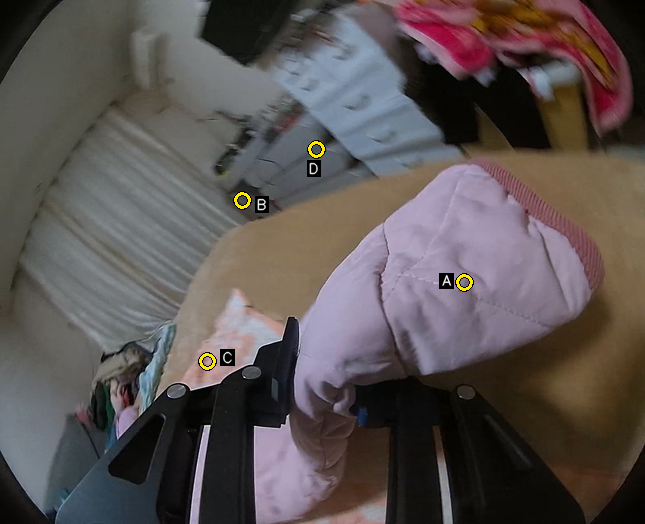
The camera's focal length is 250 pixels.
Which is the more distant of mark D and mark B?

mark B

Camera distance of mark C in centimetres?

43.4

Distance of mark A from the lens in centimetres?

6.2

